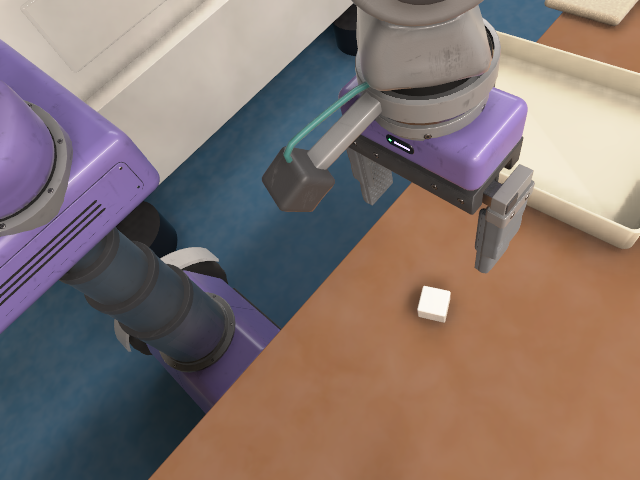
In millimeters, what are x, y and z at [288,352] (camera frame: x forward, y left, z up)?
(538, 36, -128)

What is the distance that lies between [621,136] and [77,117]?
64.2 cm

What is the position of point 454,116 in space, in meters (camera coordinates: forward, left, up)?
(0.223, -0.063, 0.058)

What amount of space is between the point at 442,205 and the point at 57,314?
160.8 centimetres

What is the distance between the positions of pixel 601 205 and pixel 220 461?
19.88 inches

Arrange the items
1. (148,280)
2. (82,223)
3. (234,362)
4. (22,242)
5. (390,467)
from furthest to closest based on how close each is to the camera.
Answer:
(234,362), (148,280), (82,223), (22,242), (390,467)

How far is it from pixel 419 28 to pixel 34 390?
1813mm

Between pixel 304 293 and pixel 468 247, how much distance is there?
1.03m

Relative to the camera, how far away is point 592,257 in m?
0.52

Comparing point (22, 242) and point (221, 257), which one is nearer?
point (22, 242)

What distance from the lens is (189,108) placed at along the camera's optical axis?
1.59 meters

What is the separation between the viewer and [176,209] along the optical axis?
1834 millimetres

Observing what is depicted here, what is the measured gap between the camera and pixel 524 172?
10.38 inches

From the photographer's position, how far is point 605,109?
59.8cm

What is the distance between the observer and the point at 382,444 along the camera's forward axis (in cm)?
47.1

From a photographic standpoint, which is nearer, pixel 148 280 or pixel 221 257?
pixel 148 280

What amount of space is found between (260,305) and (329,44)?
1.24 metres

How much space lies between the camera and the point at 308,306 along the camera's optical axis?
0.56 metres

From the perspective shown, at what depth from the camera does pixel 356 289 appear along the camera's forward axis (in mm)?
558

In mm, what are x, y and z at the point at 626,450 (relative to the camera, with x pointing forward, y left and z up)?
(425, -275, -189)

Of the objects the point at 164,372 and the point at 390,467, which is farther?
the point at 164,372

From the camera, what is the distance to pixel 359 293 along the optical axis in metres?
0.55

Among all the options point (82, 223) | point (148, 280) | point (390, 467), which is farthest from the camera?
point (148, 280)
